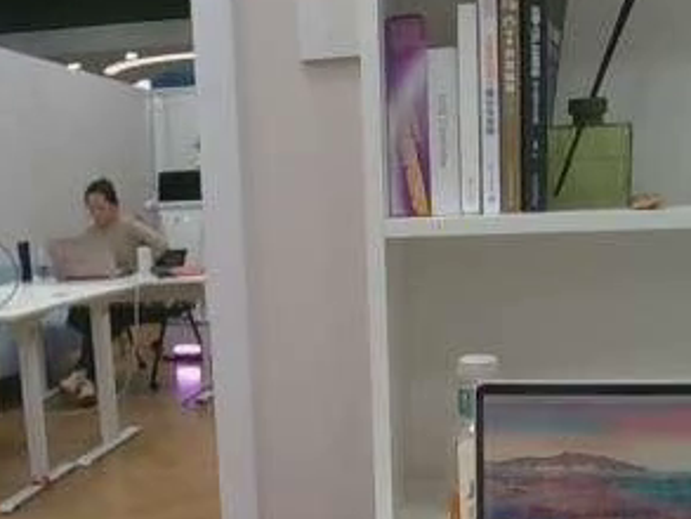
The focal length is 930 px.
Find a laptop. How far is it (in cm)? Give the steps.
Location: (76, 258)
Endpoints: (50, 258), (114, 258)
Apparent span = 114 - 50 = 64 px
Physical span ≈ 34.4 cm
Depth = focal length · physical span / apparent span = 930 · 34.4 / 64 = 499.9 cm
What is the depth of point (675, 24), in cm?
106.3
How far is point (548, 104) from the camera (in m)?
0.94
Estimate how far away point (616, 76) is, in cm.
108.5
